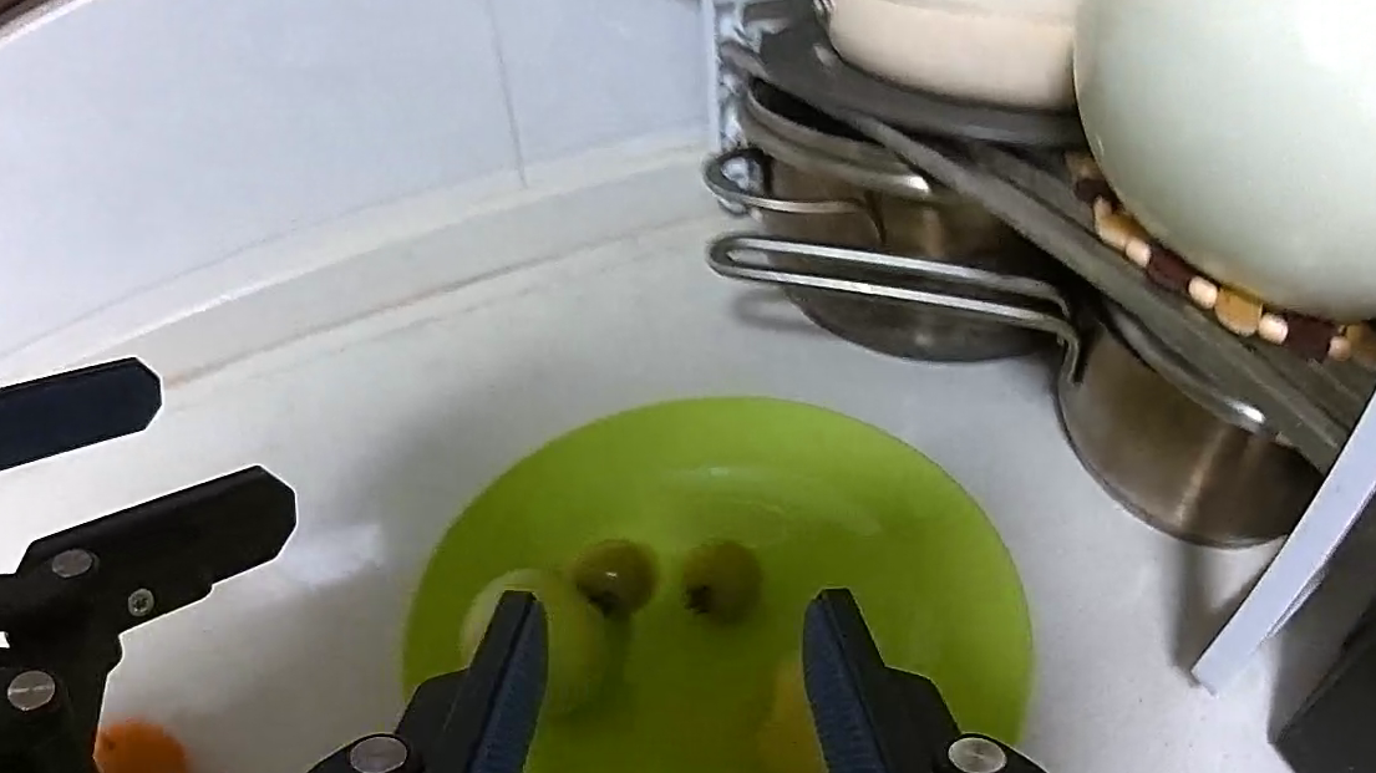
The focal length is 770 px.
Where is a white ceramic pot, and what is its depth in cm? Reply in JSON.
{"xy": [1283, 95], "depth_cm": 13.5}
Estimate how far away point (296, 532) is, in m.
0.321
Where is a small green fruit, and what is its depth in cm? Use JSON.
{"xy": [722, 578], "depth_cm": 26.5}
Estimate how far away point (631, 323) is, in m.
0.418
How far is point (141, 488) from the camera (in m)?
0.347
